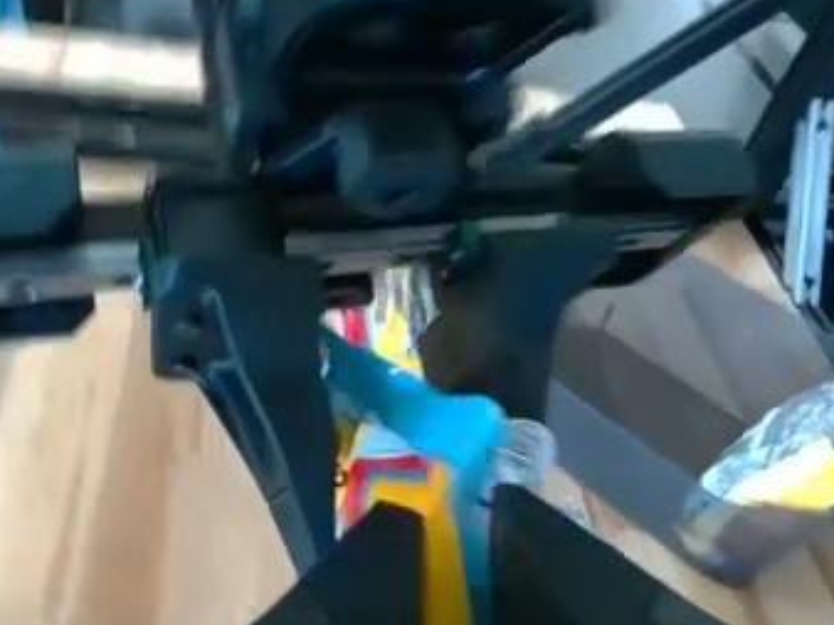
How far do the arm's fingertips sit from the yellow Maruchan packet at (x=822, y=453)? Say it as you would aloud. Thirty centimetres.
